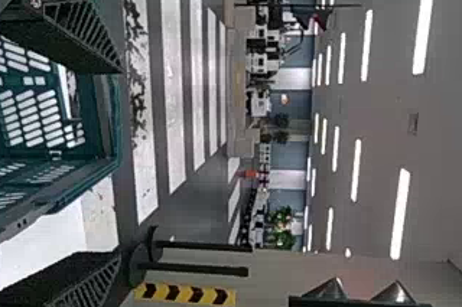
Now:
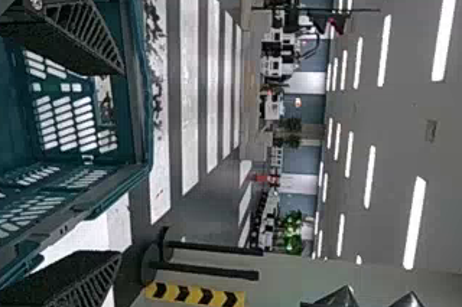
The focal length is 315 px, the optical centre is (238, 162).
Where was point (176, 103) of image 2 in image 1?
[160, 101]
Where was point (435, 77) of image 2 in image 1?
[415, 70]
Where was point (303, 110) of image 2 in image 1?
[290, 106]
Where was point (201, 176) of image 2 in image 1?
[188, 174]
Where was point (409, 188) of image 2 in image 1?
[393, 179]
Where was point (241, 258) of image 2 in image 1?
[231, 255]
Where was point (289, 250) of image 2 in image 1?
[279, 245]
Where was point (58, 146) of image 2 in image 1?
[24, 142]
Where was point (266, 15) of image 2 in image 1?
[249, 11]
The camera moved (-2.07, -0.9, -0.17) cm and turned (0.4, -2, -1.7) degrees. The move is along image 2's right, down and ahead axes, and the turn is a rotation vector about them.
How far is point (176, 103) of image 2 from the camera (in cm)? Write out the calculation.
Same point in image 1: (160, 101)
Lens distortion: small
With the camera's turn undone = (160, 101) rotated by (-0.4, 2, 1.7) degrees = (173, 102)
Disparity in x = 173 - 176 = -3 px, too small to triangulate
Depth by eye ≈ 289.8 cm
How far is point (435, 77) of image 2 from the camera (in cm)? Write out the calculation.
Same point in image 1: (415, 70)
Lens distortion: small
With the camera's turn undone = (415, 70) rotated by (-0.4, 2, 1.7) degrees = (432, 76)
Disparity in x = 432 - 435 = -3 px, too small to triangulate
Depth by eye ≈ 357.1 cm
